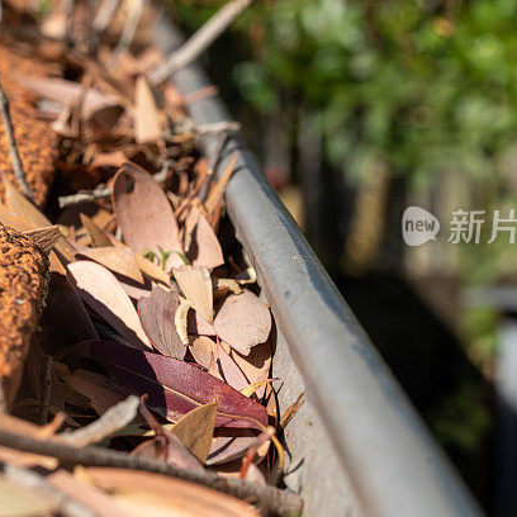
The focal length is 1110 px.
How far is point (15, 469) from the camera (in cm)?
37.0
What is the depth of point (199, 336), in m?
0.483
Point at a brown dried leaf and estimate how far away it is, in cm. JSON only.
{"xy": [179, 494], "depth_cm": 38.4}
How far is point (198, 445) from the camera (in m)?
0.423
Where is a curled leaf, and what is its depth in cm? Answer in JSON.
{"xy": [174, 384], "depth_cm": 45.1}
